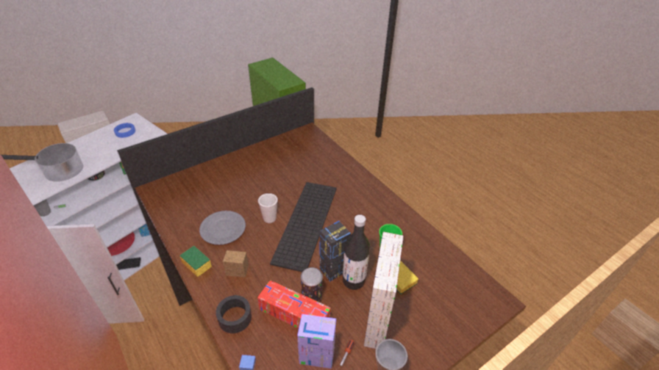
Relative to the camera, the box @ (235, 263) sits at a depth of 4.5 feet.
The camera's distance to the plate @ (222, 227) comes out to 5.1 feet.
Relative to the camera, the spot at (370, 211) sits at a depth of 5.4 feet.
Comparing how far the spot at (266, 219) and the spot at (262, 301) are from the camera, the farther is the spot at (266, 219).
